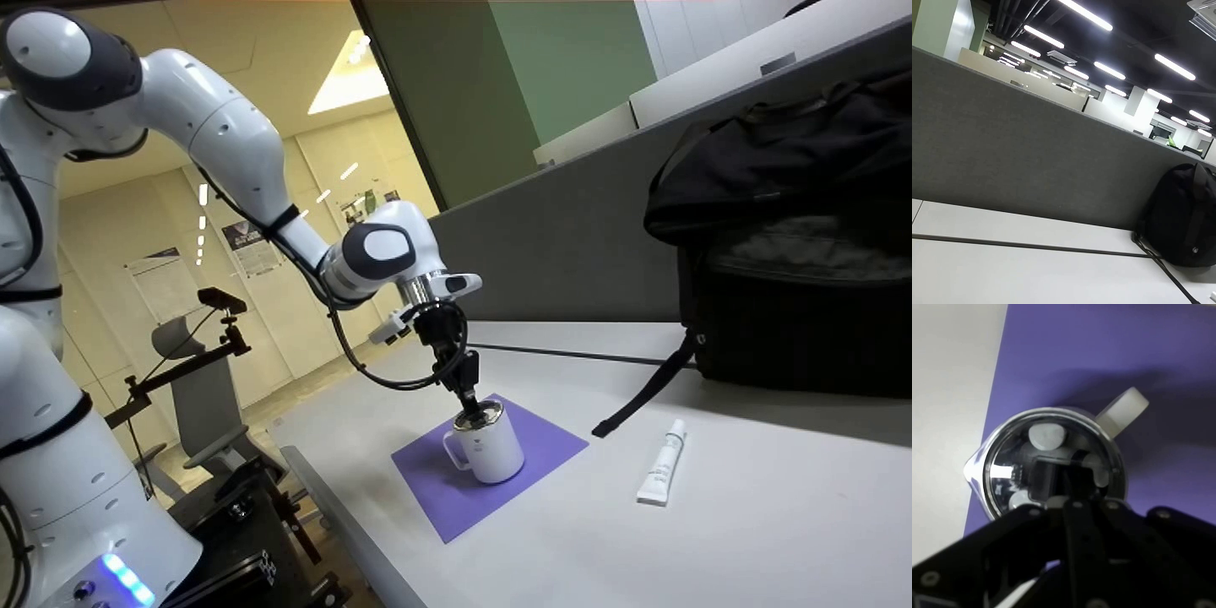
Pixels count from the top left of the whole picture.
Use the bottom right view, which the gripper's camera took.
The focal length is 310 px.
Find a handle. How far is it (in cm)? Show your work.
Pixel: (1124, 409)
Endpoints: (1103, 428), (1141, 394)
Size in the image = √((1141 - 1103)² + (428 - 394)²) = 51 px
Physical size ≈ 3.0 cm
Depth = focal length × physical size / size in the image = 310 × 3.0 / 51 = 18.2 cm
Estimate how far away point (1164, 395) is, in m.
0.246
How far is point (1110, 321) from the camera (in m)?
0.244
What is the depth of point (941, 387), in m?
0.288
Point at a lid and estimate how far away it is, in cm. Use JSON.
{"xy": [1003, 490], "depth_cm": 18.9}
